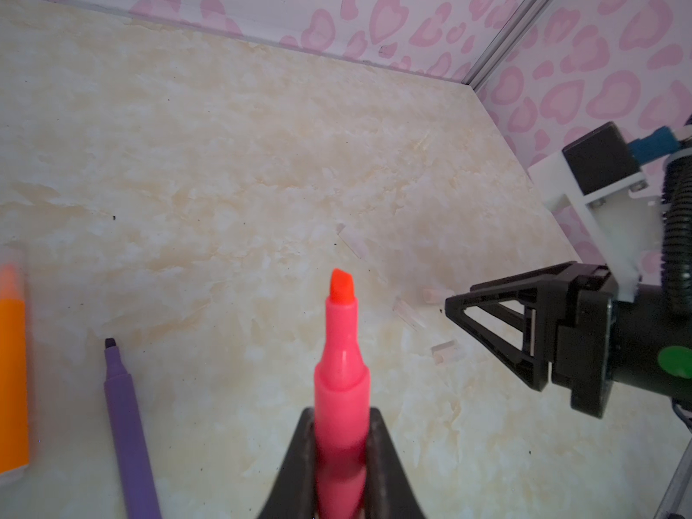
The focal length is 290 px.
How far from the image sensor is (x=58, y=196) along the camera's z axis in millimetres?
225

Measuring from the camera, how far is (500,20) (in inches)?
23.44

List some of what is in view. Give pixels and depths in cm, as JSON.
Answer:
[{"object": "pink pen", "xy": [341, 359], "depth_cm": 6.9}]

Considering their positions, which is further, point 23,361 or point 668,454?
point 668,454

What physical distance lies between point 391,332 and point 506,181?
0.407 m

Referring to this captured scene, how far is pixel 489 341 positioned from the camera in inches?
8.53

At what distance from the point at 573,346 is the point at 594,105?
59.3cm

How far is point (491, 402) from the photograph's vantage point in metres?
0.323

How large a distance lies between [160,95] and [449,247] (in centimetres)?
38.2

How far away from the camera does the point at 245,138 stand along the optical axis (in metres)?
0.329

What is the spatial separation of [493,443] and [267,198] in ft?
1.095

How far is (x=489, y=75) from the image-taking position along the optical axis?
67.6 centimetres

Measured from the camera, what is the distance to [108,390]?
18.2cm

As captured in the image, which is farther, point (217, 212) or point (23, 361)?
point (217, 212)

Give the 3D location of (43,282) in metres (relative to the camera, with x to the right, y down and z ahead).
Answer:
(-0.213, 0.015, 0.199)

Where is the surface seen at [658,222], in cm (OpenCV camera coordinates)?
(16.9, -1.9, 16.2)

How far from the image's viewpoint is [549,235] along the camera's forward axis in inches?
21.05

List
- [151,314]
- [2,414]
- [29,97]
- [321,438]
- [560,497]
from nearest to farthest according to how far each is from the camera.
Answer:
[321,438] < [2,414] < [151,314] < [29,97] < [560,497]
